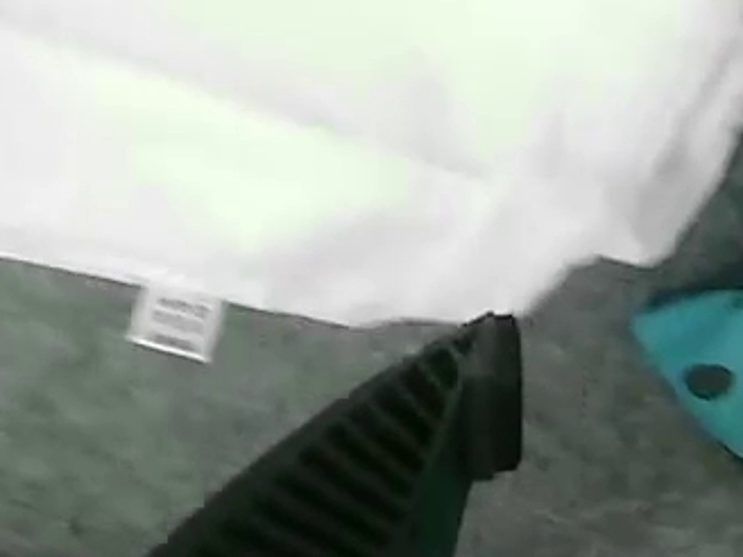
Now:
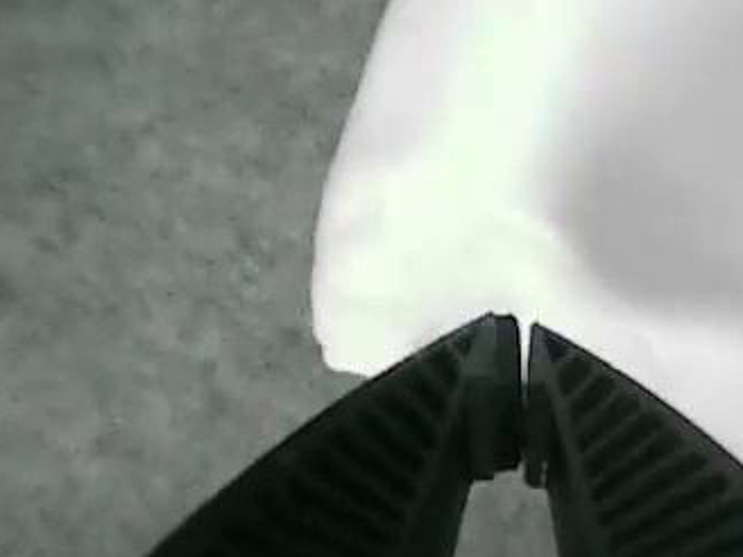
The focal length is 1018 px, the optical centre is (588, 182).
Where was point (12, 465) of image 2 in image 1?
out of view
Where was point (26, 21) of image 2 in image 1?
out of view
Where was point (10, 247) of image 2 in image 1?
out of view
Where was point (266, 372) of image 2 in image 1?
out of view
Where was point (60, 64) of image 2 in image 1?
out of view
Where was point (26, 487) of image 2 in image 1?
out of view
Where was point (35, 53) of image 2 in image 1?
out of view
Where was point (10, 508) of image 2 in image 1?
out of view
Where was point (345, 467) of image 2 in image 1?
on the gripper
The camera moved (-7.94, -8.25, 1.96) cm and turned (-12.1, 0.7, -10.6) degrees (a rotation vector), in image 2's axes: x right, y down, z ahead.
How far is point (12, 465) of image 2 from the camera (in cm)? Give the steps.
In image 1: out of view, so can't triangulate
Depth by eye ≈ 22.7 cm
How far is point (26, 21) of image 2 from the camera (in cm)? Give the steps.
In image 1: out of view, so can't triangulate
Depth by eye ≈ 15.7 cm
